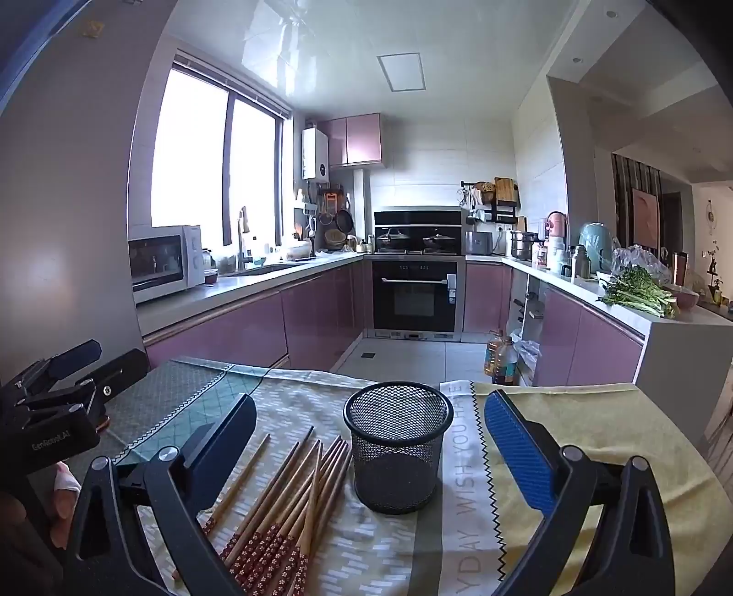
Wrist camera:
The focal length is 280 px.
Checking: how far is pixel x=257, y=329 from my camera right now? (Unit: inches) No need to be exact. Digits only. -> 41
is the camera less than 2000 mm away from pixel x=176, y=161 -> Yes.
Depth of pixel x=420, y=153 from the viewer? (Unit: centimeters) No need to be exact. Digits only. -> 253
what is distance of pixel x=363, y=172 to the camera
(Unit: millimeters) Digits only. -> 2671
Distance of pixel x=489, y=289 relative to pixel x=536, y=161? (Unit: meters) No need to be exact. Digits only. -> 1.20
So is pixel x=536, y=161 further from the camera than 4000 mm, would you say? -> No.
